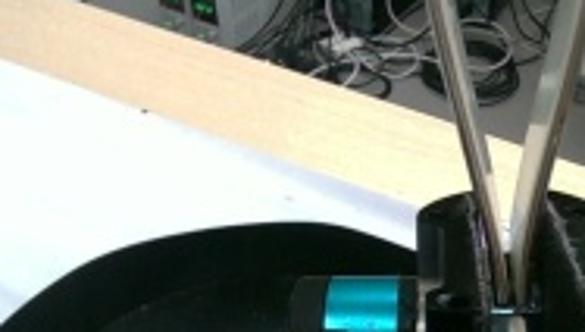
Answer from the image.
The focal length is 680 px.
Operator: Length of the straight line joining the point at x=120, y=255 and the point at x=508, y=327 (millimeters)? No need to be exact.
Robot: Somewhere around 149 mm.
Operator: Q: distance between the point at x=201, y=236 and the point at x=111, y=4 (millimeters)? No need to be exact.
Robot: They're about 1603 mm apart.
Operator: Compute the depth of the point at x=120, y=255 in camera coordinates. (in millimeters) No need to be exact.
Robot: About 222 mm.
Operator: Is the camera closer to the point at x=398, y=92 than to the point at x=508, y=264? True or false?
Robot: false
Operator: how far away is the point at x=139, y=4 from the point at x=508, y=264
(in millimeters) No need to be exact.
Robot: About 1726 mm apart.
